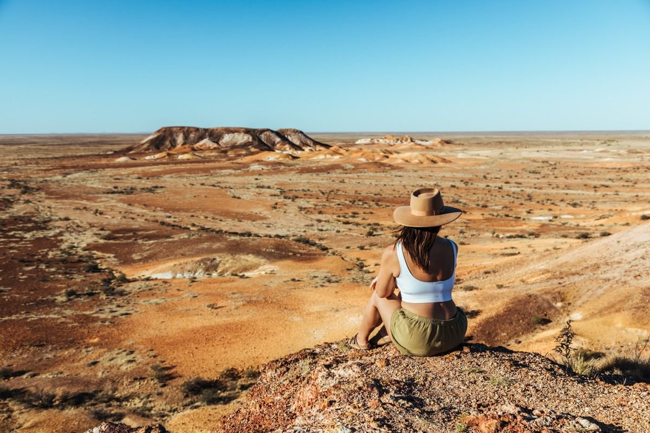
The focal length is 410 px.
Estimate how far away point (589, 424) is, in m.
3.197
